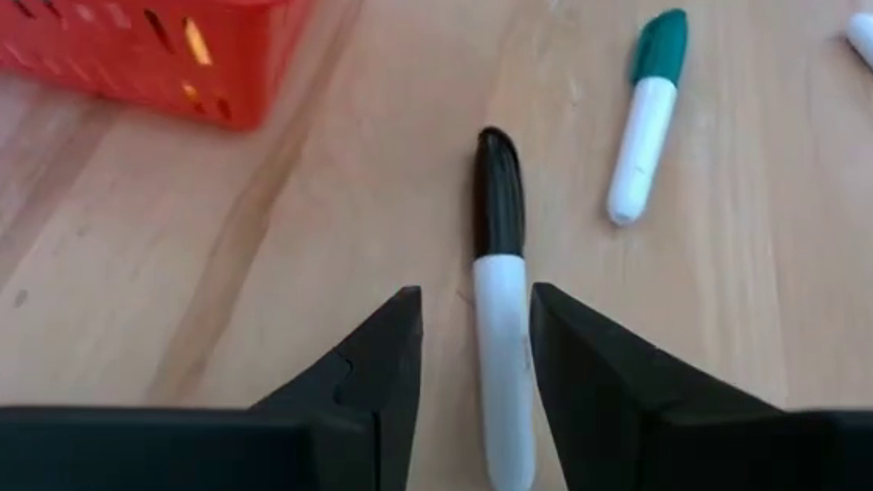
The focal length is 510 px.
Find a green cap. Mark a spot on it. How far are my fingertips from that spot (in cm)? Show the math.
Where the fingertips would meet: pixel (471, 302), depth: about 10.9 cm
Green cap: pixel (662, 44), depth: about 16.6 cm
Ahead = object depth - fingertip depth = 16.6 - 10.9 = 5.7 cm
Right of the fingertips: about 6.9 cm
Down from the fingertips: about -7.5 cm
Distance = sqrt(ahead^2 + right^2 + down^2) = sqrt(5.7^2 + 6.9^2 + (-7.5)^2) = 11.7 cm
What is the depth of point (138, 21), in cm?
9.3
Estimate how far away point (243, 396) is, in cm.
10.8
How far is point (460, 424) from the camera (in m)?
0.114
